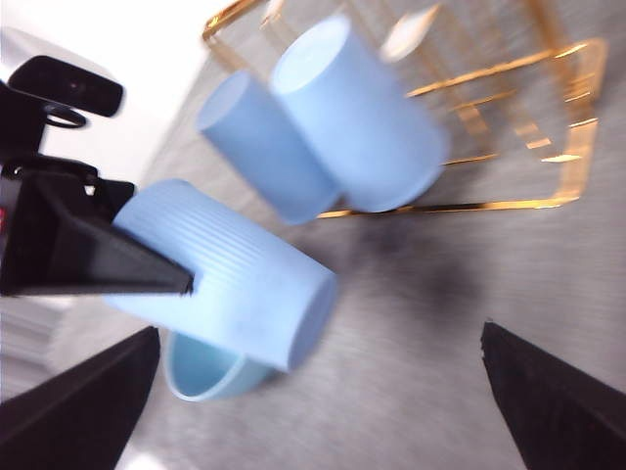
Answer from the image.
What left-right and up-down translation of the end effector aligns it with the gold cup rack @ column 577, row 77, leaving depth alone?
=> 155 mm to the right and 63 mm up, roughly.
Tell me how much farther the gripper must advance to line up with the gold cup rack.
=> 179 mm.
